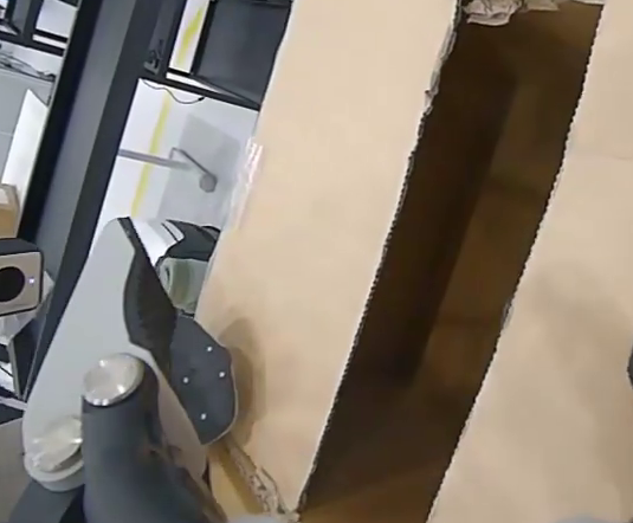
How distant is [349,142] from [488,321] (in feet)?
0.60

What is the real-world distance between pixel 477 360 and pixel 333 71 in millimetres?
212

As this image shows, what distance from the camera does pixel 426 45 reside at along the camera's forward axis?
19.9cm

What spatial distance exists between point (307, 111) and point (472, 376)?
0.677 feet

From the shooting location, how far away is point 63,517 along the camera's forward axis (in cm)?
8.9

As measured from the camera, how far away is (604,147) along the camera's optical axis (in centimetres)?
13.7

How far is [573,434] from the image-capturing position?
0.14 m

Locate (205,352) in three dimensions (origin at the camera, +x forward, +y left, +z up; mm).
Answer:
(285, 49, -41)

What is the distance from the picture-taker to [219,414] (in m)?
0.28

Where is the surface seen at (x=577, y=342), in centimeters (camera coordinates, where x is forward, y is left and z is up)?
(14.4, -6.6, -2.3)

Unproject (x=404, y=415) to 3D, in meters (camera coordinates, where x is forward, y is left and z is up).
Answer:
(0.341, -0.049, -0.089)

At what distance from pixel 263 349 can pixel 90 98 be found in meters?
0.53

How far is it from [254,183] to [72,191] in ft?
1.48

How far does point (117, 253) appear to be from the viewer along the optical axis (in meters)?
0.12

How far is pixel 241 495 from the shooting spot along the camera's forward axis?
0.888ft

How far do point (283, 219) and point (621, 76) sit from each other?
0.17 metres

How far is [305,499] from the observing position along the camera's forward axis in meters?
0.26

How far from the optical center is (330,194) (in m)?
0.24
